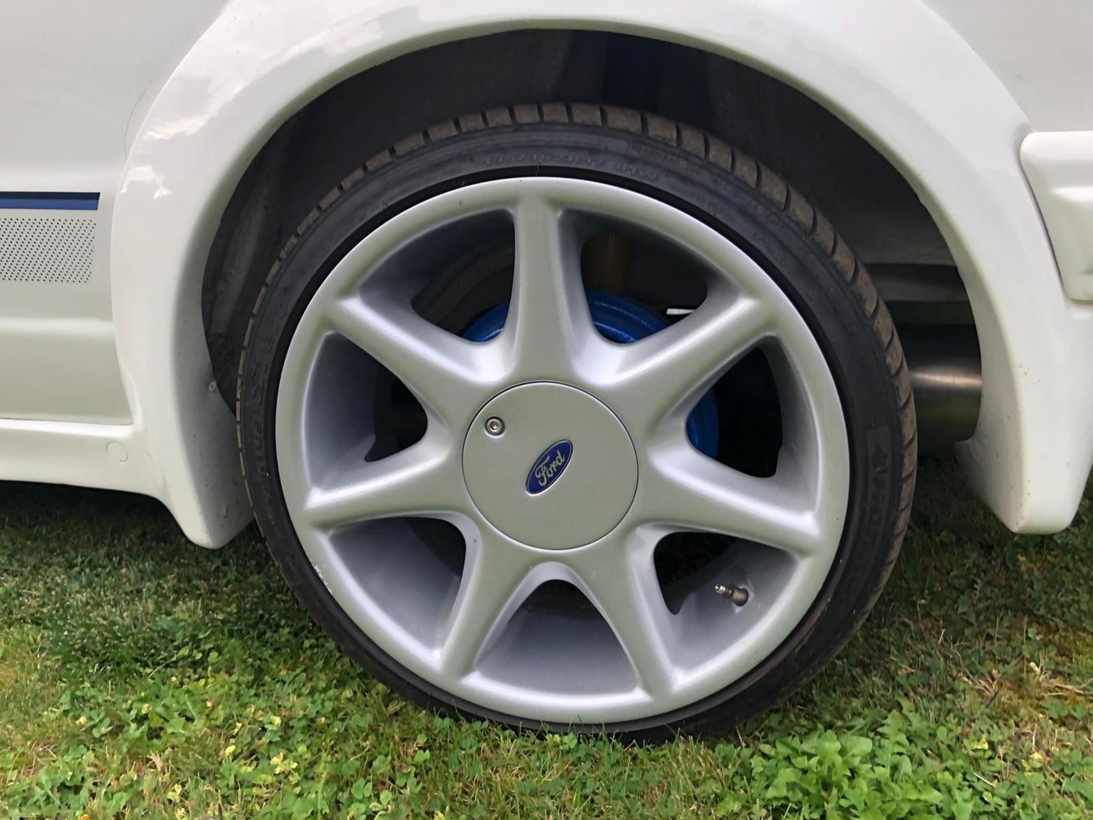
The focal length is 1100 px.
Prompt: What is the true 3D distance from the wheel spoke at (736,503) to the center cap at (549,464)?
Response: 0.150 m.

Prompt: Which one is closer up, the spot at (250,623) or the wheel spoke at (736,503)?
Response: The wheel spoke at (736,503).

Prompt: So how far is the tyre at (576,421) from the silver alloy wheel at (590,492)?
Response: 0.059 m.

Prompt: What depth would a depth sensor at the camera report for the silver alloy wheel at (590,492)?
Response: 0.877 m.

